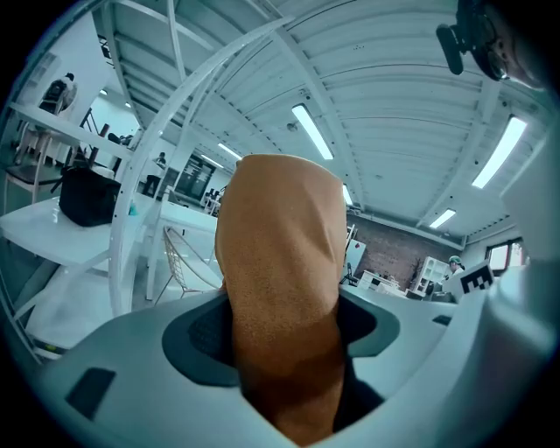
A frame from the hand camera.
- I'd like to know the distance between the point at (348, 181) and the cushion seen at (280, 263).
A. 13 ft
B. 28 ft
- A
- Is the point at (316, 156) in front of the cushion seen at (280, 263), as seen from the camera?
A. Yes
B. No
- B
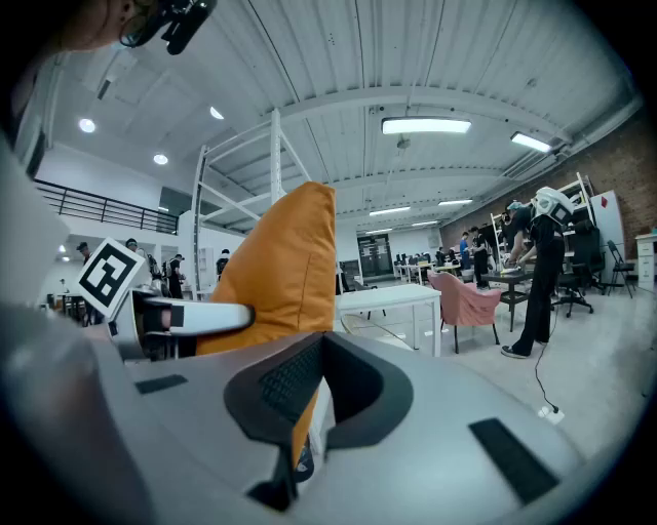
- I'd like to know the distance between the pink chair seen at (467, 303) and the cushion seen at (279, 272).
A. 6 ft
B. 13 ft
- A
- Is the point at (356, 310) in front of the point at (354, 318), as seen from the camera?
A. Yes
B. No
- A
